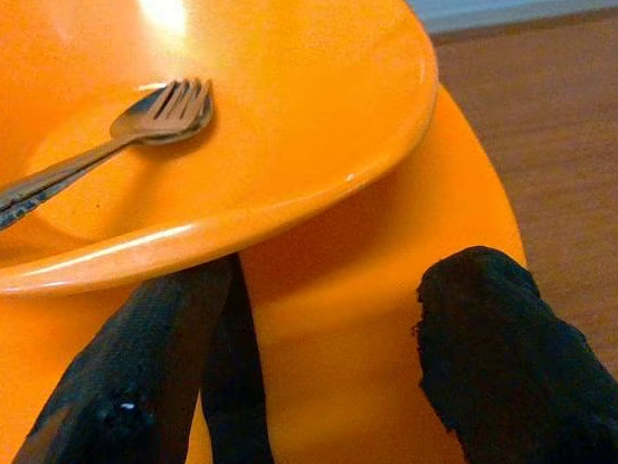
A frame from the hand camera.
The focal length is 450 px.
i need the depth for the loose fork at (161, 119)
I need it in inches.

7.1 inches.

Which would the camera see as farther away: point (579, 444) or point (498, 170)?

Point (498, 170).

What distance is point (602, 441) from the camera at? I need it in inches.

2.3 inches.

Let me know the depth of point (188, 337). I need it in inches.

2.9 inches.

between point (264, 223) and point (548, 224) which is further from camera

Point (548, 224).

